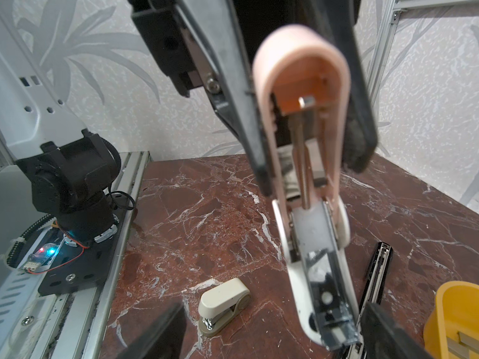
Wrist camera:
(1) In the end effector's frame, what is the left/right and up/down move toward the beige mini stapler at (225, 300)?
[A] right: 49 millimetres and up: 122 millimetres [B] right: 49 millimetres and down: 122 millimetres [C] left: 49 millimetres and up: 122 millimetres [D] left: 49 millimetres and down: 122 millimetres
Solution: D
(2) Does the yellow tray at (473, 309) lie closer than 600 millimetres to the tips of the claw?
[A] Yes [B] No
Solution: A
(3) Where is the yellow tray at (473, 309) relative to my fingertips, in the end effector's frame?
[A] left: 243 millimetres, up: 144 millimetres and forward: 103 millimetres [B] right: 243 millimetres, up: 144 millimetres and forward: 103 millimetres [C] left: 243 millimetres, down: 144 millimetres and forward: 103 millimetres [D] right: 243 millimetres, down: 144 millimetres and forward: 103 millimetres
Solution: D
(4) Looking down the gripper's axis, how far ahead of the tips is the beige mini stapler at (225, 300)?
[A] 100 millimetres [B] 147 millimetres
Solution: A
